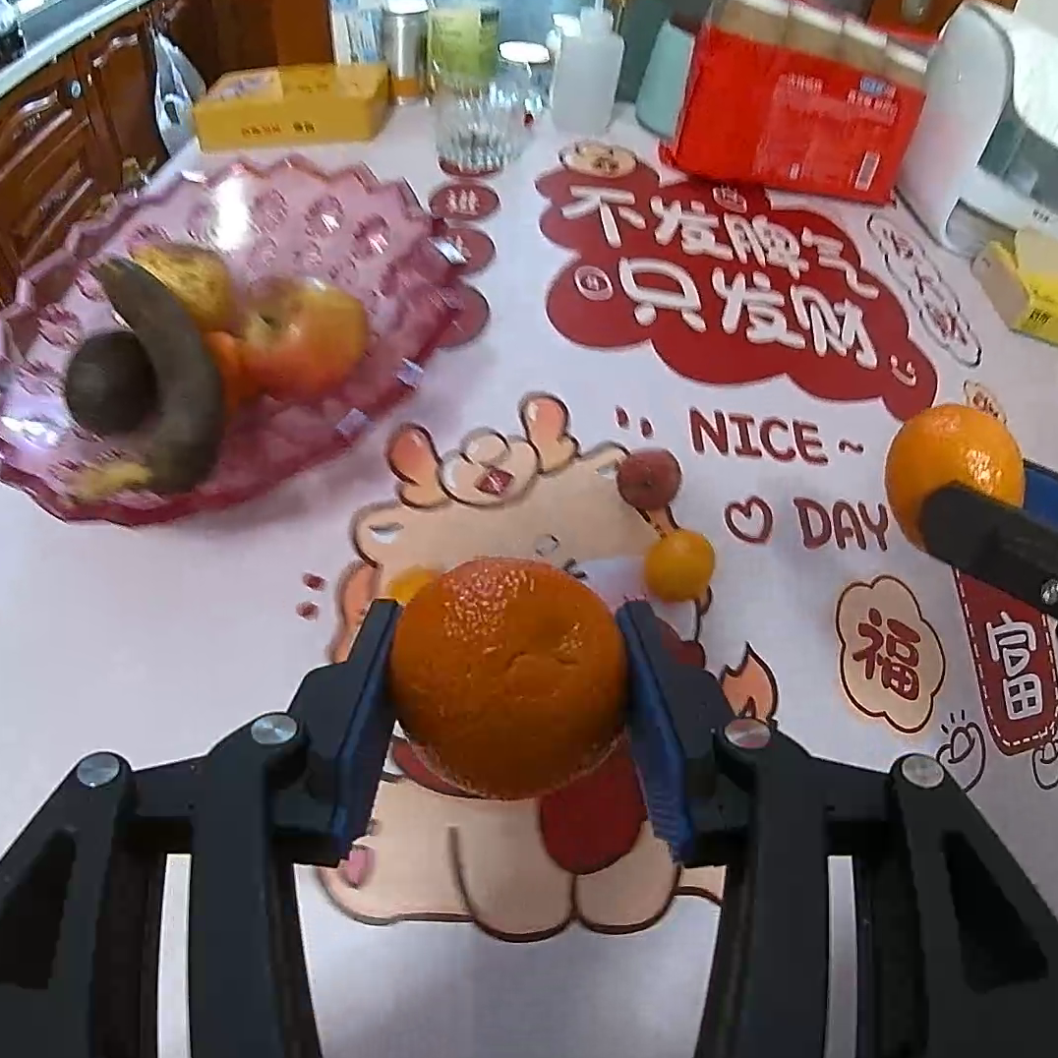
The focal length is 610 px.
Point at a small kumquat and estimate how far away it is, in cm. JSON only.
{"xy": [679, 563], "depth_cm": 26.2}
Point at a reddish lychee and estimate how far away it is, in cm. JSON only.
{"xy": [648, 475], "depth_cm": 28.8}
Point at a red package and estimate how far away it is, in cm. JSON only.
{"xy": [795, 94], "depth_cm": 42.3}
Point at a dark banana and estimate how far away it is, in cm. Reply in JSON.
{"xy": [181, 380], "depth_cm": 24.8}
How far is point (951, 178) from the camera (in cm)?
45.7
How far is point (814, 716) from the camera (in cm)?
24.8
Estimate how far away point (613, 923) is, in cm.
19.4
